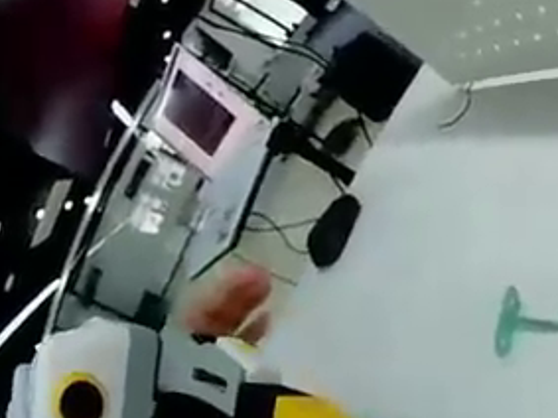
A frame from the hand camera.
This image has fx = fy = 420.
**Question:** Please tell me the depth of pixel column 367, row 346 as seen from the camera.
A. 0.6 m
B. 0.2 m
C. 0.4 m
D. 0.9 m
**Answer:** C

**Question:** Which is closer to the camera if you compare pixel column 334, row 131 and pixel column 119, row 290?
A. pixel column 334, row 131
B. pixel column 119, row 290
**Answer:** A

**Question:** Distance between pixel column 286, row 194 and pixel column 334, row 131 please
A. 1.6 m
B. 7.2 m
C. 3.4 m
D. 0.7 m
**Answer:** D

